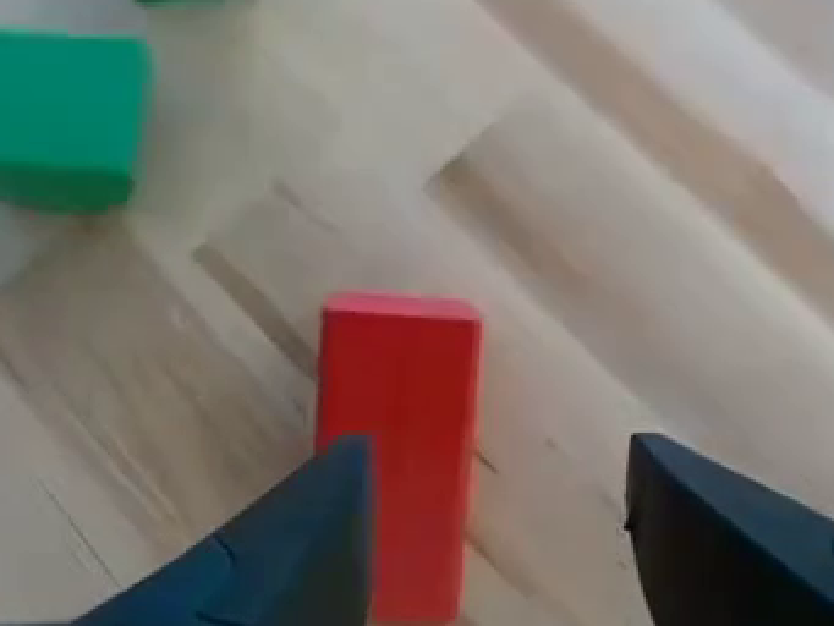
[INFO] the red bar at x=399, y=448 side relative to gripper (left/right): left
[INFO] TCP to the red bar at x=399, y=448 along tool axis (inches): 0.9
